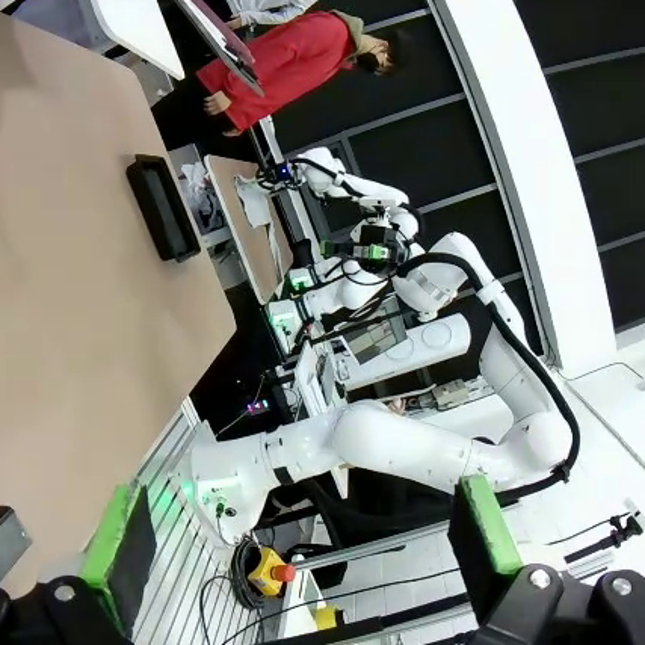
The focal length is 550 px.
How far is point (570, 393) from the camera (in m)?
4.42
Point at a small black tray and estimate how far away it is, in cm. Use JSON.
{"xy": [150, 178], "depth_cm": 88.3}
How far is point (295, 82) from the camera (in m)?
2.29
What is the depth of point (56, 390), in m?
0.48
